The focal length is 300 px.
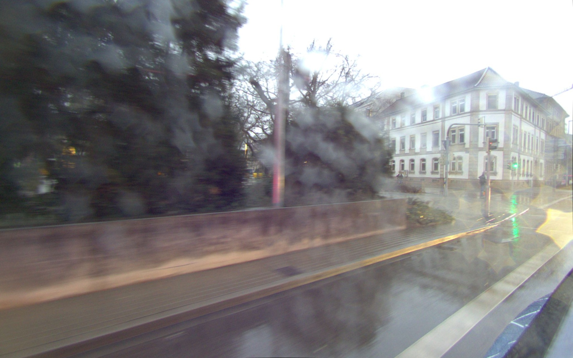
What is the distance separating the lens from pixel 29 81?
14.2 feet

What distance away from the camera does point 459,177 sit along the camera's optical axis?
39186 millimetres

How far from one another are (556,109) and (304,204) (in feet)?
229

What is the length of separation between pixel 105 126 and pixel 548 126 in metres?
66.4

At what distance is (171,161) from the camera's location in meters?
5.75

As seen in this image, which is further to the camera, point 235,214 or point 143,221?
point 235,214

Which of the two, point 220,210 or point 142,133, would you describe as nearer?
point 142,133

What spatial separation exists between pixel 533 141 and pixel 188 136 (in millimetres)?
53932

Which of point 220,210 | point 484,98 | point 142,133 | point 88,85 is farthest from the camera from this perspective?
point 484,98

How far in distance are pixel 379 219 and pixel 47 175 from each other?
22.1 feet

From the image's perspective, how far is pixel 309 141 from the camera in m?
8.10

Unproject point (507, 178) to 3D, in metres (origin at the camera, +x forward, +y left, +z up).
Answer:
(35.81, -27.14, -0.35)

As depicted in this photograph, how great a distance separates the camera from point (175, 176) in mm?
5788

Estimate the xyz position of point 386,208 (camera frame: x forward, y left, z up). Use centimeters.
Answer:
(736, -258, -78)

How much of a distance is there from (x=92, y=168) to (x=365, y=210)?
5512 millimetres

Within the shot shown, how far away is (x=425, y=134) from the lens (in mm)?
46183

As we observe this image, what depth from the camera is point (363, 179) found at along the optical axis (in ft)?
28.1

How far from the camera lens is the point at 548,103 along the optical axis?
167 ft

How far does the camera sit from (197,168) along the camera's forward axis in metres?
5.95

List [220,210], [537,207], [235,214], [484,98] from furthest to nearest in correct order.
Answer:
[484,98], [537,207], [235,214], [220,210]

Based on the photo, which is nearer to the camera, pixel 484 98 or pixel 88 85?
pixel 88 85

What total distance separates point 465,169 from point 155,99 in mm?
42020

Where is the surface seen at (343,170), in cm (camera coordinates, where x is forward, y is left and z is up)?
(765, -157, 12)
